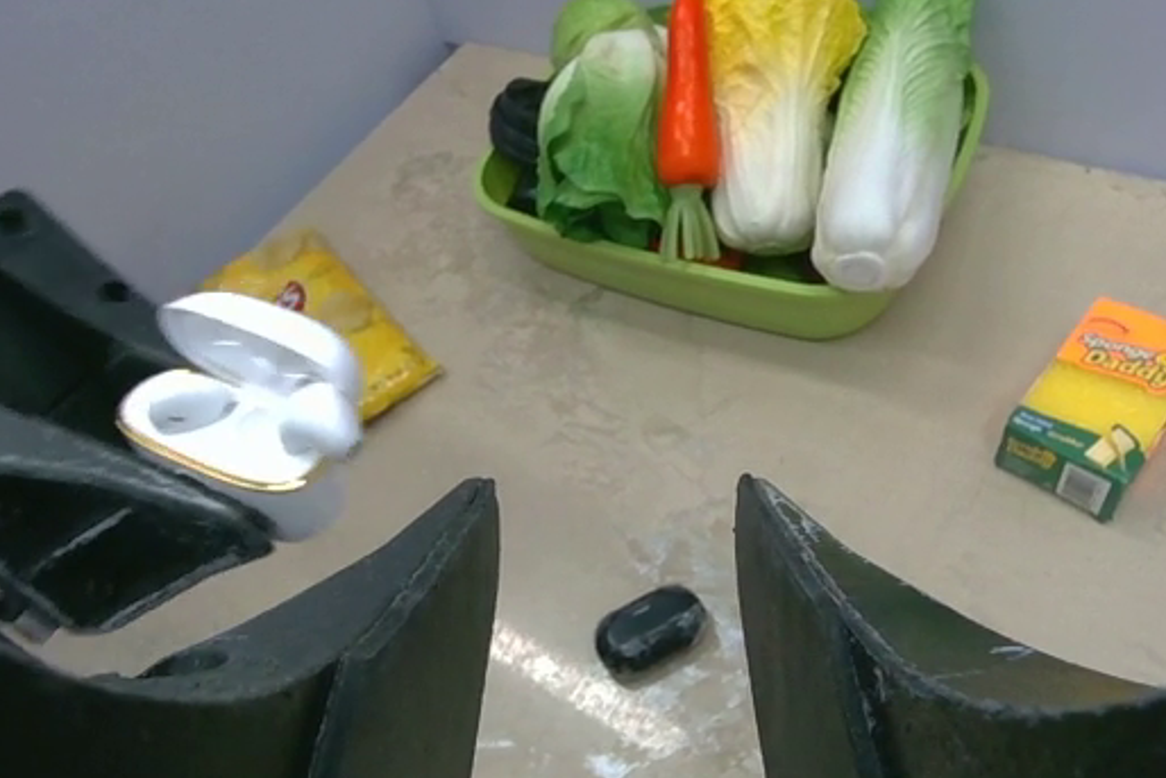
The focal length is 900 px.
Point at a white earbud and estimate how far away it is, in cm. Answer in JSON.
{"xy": [318, 418], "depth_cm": 19.1}
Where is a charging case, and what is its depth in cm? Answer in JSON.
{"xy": [207, 420], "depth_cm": 20.1}
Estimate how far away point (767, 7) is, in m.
0.570
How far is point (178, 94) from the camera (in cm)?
76.2
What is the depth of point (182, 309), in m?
0.203
